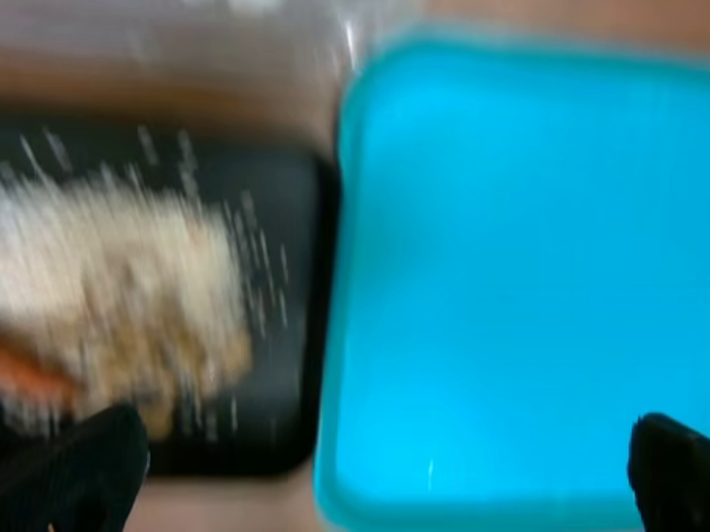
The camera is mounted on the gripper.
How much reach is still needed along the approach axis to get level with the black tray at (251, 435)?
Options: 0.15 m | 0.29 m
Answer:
0.15 m
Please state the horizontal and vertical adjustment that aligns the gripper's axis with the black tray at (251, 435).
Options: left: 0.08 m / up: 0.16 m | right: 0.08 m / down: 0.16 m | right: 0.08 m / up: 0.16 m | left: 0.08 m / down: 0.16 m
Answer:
left: 0.08 m / down: 0.16 m
